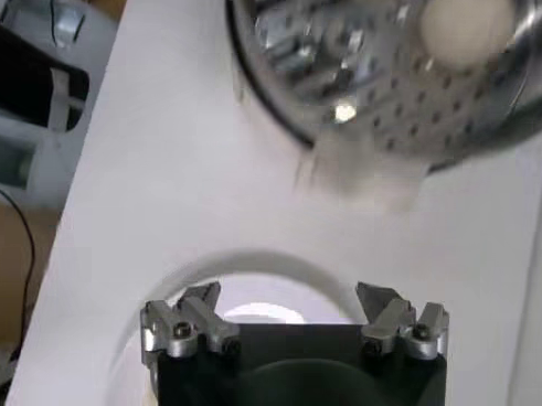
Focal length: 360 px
[request] What's nearer the camera in this picture, point <16, 299> or point <407, 139>?
[reply] Point <407, 139>.
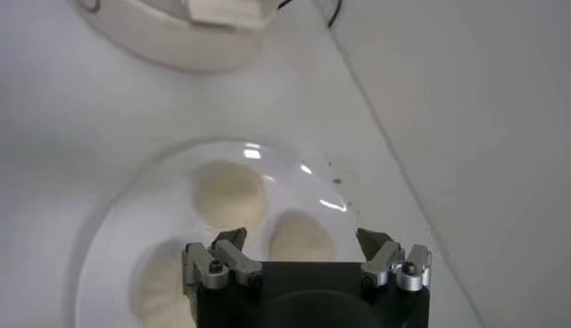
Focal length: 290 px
[request] What's nearer the camera in this picture, point <306, 151> or point <186, 29>?
[reply] Point <186, 29>.
